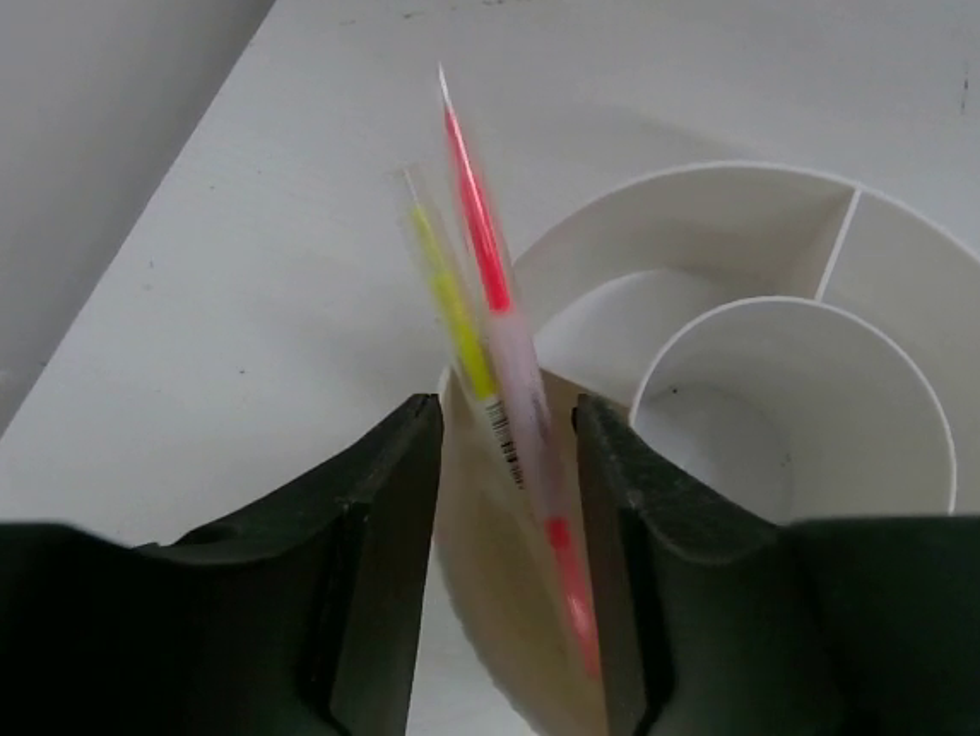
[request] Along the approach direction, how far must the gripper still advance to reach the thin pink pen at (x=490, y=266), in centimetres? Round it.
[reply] roughly 2 cm
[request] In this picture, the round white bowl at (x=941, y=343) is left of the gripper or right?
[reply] right
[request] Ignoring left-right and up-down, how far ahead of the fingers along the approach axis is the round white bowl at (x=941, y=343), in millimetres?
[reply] roughly 22 mm
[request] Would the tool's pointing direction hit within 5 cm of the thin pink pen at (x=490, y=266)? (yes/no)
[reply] yes
